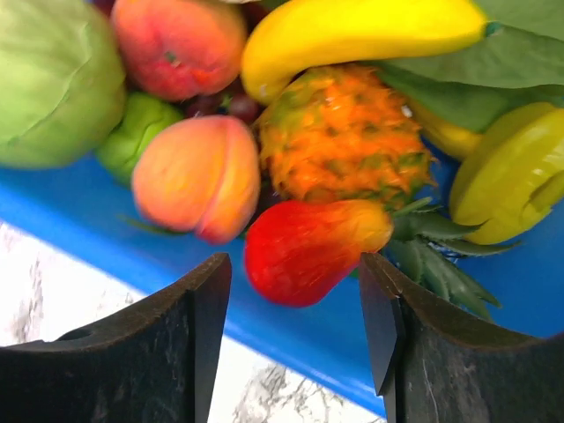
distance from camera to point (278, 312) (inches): 7.4
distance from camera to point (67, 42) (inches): 7.3
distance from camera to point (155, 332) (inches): 3.1
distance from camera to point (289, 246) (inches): 7.2
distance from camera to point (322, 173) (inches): 8.2
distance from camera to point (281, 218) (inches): 7.6
